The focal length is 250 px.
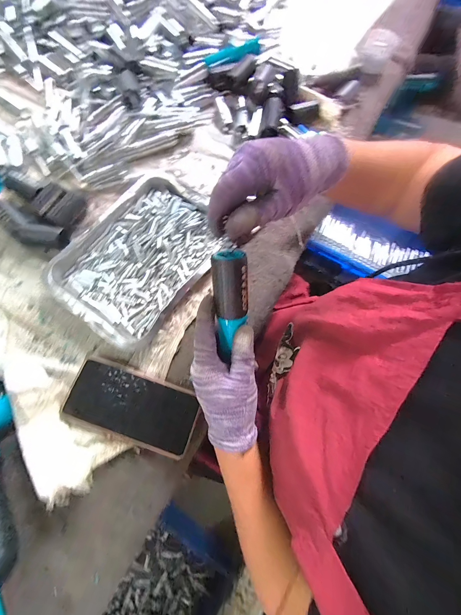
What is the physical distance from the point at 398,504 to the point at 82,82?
70.2cm

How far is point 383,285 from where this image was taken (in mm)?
248

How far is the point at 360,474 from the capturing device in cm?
18.2

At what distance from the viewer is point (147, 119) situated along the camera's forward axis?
42.8 cm

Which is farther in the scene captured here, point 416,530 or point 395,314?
point 395,314

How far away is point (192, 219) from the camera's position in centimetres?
38.5

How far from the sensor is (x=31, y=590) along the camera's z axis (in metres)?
0.256

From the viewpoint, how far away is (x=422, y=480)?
6.25 inches

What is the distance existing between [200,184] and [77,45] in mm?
403

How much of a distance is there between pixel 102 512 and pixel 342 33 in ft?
4.763

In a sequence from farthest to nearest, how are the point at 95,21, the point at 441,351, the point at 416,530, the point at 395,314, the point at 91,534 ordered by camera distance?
the point at 95,21
the point at 91,534
the point at 395,314
the point at 441,351
the point at 416,530

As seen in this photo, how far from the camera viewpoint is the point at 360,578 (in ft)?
0.548

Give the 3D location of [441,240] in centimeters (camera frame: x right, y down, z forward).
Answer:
(22.2, -7.3, 27.2)

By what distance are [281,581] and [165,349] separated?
0.258 meters

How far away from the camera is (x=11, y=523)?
10.26 inches

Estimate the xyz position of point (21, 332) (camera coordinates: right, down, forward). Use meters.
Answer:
(-0.295, 0.034, 0.329)

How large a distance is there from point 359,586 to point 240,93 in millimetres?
690

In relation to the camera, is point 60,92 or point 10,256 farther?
point 60,92

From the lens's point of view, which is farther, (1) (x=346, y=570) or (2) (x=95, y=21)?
(2) (x=95, y=21)

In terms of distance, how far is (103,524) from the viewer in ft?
0.947

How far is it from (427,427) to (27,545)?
0.396m

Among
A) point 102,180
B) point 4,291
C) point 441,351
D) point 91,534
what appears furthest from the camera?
point 102,180

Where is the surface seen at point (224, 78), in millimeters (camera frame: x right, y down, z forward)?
(-14, -463, 472)
